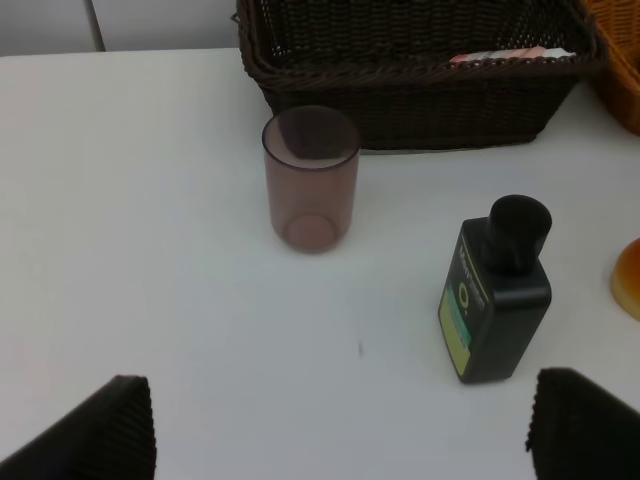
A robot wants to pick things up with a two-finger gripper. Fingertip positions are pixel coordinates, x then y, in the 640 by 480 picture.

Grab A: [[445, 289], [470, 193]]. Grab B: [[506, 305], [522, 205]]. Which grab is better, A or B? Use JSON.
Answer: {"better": "B", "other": "slips"}

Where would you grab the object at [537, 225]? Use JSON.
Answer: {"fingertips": [[447, 239], [566, 265]]}

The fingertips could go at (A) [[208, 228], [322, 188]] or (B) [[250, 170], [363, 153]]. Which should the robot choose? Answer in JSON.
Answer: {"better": "B", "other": "finger_hits_object"}

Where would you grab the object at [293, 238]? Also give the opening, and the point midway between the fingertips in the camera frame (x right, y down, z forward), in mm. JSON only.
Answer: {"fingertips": [[249, 168], [371, 171]], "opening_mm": 89, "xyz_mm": [-10, -54, 440]}

